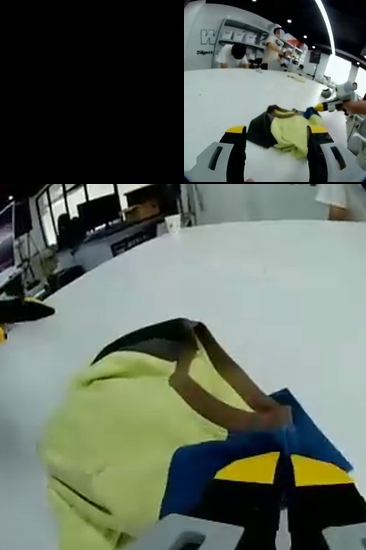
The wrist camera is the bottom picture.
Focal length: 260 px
the crumpled garment at 131,435 or pixel 157,228 nearer to camera
Return JSON.

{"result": "crumpled garment at 131,435"}

Need depth of pixel 192,415 from the camera. Use inches. Return JSON.

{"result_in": 8.1}

Which of pixel 331,186 or pixel 117,281 is the shorter distance from the camera? Return JSON.

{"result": "pixel 117,281"}

Which is farther away in this picture, pixel 182,286 or pixel 172,429? Return JSON.

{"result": "pixel 182,286"}

What's the distance to pixel 330,399 from the camera position? Use inches. Return JSON.

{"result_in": 7.7}

